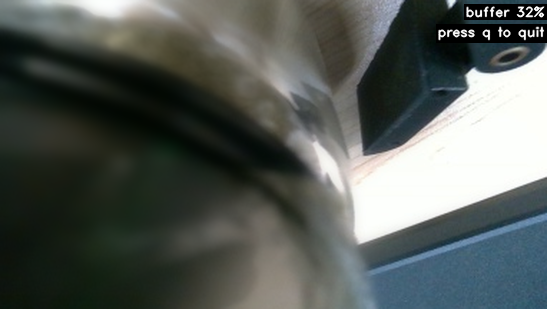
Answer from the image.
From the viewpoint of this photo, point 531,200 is 5.4 in away.
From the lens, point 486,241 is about 5.6 in away.
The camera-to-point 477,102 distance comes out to 4.9 in.
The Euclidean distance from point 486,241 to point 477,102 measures 2.6 in.
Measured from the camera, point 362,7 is 4.5 in away.
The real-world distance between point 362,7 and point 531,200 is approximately 4.4 in.
